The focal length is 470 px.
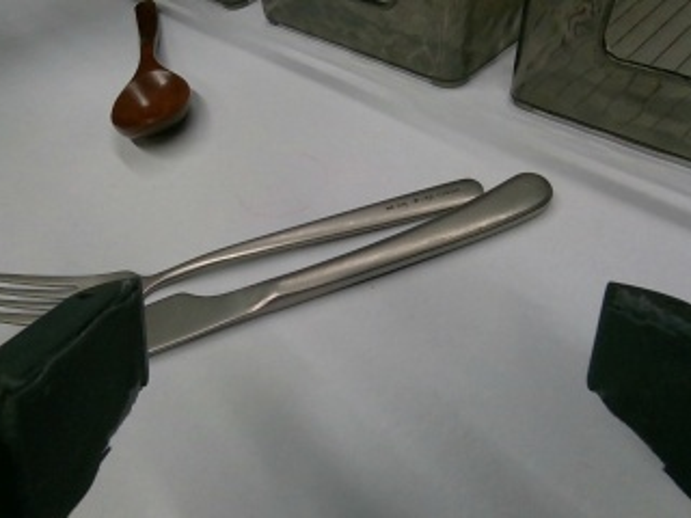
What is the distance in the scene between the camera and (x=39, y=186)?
221mm

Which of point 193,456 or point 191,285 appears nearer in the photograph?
point 193,456

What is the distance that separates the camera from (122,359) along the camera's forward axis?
7.3 centimetres

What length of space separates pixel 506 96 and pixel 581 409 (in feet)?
0.47

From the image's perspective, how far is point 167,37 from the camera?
30.3 centimetres

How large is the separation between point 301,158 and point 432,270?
0.08m

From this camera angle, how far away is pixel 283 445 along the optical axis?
13.0cm

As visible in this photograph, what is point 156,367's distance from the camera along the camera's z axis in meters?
0.15

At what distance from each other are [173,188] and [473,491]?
0.543ft

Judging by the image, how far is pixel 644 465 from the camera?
0.12 meters

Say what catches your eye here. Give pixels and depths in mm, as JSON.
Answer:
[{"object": "brown wooden spoon", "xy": [147, 96], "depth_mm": 227}, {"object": "steel fork", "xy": [294, 232], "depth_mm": 178}]

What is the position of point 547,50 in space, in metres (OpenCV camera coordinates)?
(0.080, -0.083, 0.190)

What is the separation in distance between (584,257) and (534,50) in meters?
0.09

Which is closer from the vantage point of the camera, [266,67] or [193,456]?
[193,456]

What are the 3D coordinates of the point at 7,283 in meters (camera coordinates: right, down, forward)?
(-0.138, 0.010, 0.182)

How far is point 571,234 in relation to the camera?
0.16 meters

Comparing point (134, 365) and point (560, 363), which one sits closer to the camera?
point (134, 365)

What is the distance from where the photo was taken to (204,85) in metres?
0.26
